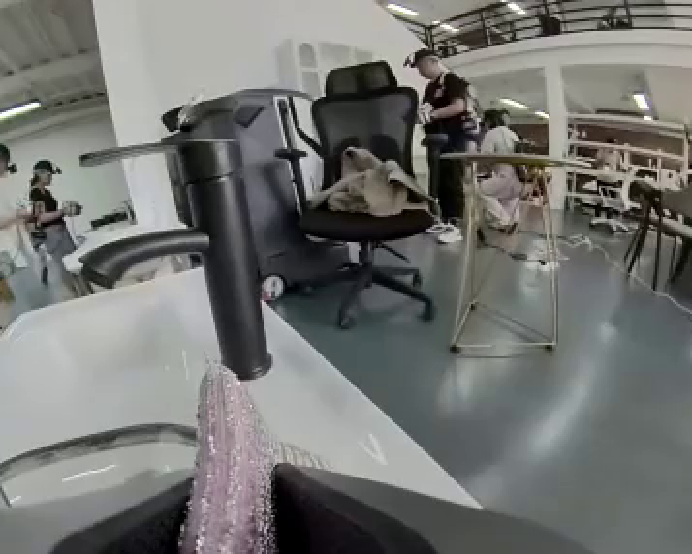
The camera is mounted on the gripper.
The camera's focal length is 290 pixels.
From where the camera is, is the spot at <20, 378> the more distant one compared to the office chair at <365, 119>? no
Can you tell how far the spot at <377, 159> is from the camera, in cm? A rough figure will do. 134 centimetres
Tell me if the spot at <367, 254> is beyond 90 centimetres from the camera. yes
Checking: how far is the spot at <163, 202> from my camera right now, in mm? 1430 millimetres
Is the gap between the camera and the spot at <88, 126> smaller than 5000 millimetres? yes
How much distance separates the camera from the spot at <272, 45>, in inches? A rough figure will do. 90 inches
